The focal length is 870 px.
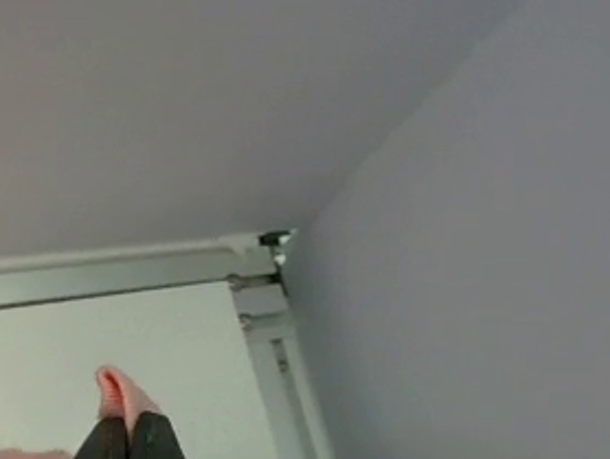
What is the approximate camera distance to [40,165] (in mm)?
436

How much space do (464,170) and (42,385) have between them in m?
0.268

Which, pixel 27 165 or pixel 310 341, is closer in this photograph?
pixel 27 165

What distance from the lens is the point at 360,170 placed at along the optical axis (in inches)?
22.15

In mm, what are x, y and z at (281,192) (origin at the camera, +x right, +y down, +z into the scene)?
(-16, -23, 562)

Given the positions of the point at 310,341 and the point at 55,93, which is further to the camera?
the point at 310,341

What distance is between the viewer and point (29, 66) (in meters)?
0.359

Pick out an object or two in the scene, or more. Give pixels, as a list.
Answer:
- cloth (119, 387)

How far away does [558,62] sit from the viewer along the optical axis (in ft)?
1.390

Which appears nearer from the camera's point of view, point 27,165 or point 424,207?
point 27,165

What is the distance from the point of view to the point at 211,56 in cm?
39.7

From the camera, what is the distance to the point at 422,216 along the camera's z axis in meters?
0.515

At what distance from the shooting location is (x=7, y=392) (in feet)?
1.588

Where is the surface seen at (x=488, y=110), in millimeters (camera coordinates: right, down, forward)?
(90, -58, 464)

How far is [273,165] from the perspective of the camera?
52.2 cm

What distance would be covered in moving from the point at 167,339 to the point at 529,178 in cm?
24.0

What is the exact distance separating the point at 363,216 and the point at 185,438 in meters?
0.179

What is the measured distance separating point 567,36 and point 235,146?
171mm
